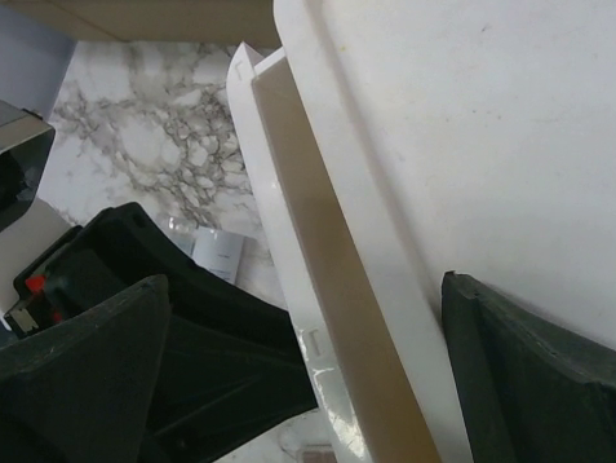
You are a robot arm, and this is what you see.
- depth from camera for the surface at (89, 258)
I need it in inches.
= 7.6
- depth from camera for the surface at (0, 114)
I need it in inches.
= 7.0
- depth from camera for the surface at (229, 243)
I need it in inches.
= 18.5
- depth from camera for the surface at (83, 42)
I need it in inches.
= 27.0
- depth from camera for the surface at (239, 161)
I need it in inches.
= 20.4
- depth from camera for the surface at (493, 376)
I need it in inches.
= 4.1
